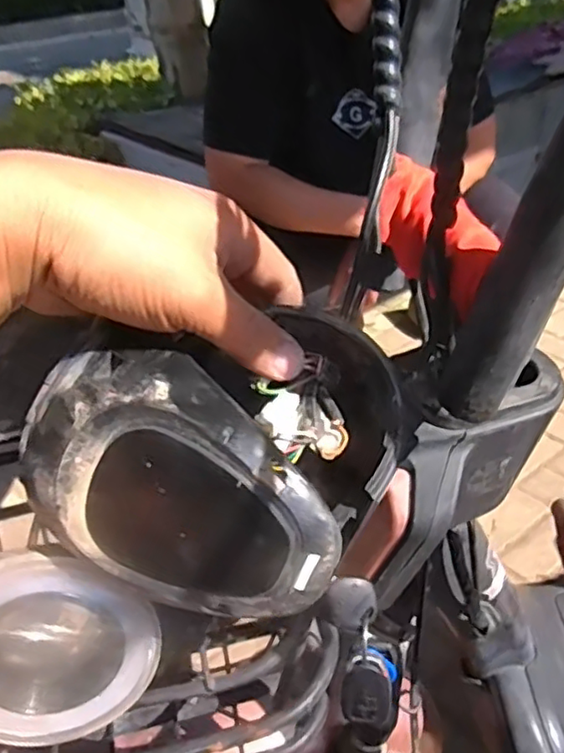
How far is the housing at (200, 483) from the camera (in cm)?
26.8
